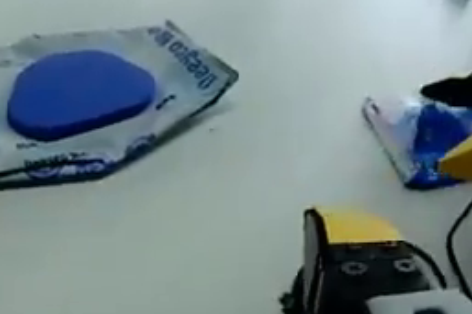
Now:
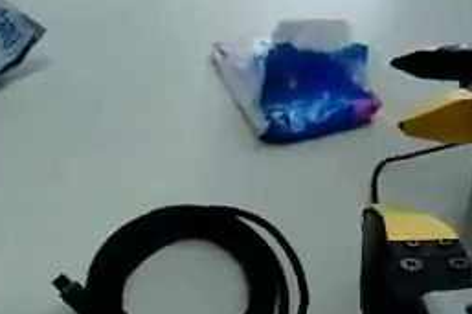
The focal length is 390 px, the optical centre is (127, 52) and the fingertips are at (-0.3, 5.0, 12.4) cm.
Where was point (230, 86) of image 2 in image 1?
[382, 138]
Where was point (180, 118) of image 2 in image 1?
[346, 164]
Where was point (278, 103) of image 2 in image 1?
[419, 155]
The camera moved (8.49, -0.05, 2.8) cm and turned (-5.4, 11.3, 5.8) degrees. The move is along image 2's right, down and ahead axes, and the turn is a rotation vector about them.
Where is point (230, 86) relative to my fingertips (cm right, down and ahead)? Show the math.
In image 1: (382, 138)
Lens distortion: too large to triangulate
Depth ≈ 29.5 cm
Right of the camera ≈ 8.1 cm
Down from the camera ≈ 2.6 cm
Offset = (right, down, depth) - fingertips = (8.1, 2.6, 29.5) - (-0.3, 5.0, 12.4) = (8.4, -2.4, 17.1) cm
If I closed now, would that point be between the fingertips? no
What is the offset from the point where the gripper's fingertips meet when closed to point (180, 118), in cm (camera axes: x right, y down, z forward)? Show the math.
In image 1: (346, 164)
Lens distortion: too large to triangulate
Depth ≈ 26.7 cm
Right of the camera = (x - centre x) × depth / focal length = (180 - 127) × 26.7 / 390 = 3.6 cm
Down from the camera = (y - centre y) × depth / focal length = (118 - 52) × 26.7 / 390 = 4.5 cm
Offset = (right, down, depth) - fingertips = (3.6, 4.5, 26.7) - (-0.3, 5.0, 12.4) = (3.9, -0.5, 14.3) cm
If I closed now, would that point be between the fingertips? no
